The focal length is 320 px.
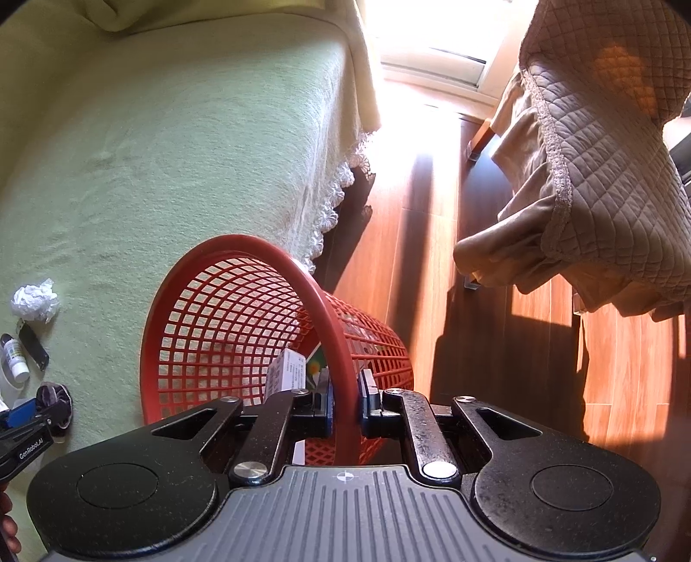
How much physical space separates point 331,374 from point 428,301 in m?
0.61

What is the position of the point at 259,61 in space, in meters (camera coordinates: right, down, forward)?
(-0.108, -0.339, 0.349)

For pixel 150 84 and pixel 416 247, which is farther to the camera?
pixel 416 247

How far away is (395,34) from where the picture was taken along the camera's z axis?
28.16 inches

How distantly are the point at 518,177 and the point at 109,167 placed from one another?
0.59 m

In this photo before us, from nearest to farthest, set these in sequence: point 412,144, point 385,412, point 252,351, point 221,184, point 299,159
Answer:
point 385,412
point 252,351
point 221,184
point 299,159
point 412,144

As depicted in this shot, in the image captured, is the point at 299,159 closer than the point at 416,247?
Yes

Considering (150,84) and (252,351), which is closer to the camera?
(252,351)

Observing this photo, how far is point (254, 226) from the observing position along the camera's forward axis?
1.029 feet

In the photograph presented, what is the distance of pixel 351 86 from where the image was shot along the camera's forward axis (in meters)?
0.46

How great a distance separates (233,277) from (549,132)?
42.9 centimetres

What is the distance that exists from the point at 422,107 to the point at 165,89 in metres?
0.72

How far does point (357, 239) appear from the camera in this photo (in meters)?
0.71

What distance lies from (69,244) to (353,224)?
0.57 m

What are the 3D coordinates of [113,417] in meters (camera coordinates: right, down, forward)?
(-0.219, 0.109, 0.250)

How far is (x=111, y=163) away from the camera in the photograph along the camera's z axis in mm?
307

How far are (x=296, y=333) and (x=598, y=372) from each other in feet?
2.82

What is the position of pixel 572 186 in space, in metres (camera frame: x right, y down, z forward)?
(0.276, -0.140, 0.290)

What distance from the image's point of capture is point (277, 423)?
78mm

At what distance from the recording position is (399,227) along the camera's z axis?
0.72 meters

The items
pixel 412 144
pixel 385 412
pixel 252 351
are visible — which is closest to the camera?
pixel 385 412

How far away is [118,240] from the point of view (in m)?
0.28

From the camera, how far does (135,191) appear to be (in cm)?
29.8
